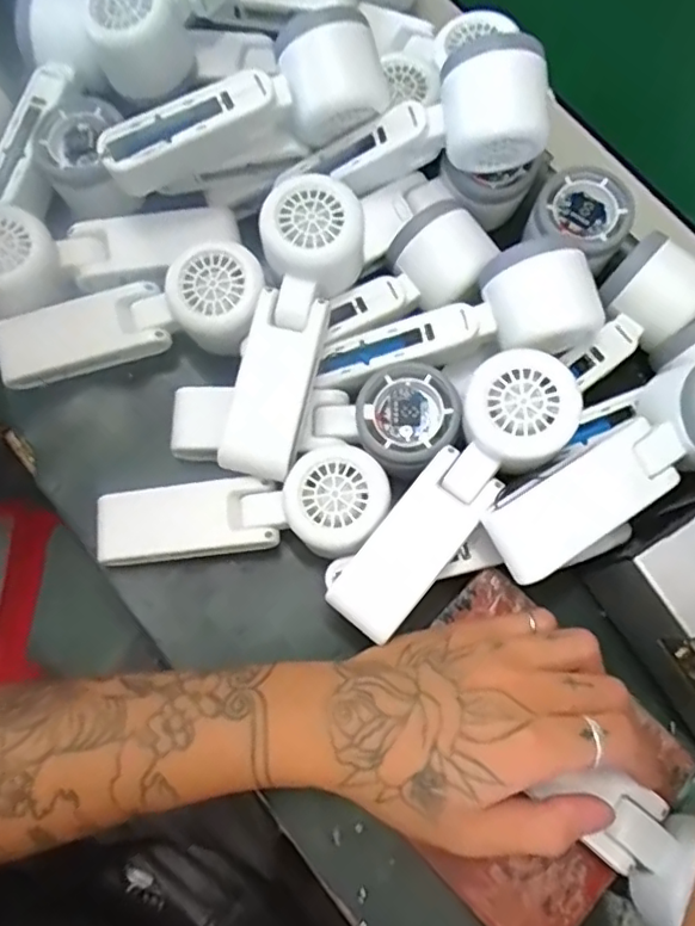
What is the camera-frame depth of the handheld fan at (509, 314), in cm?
39.0
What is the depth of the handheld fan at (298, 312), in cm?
38.3
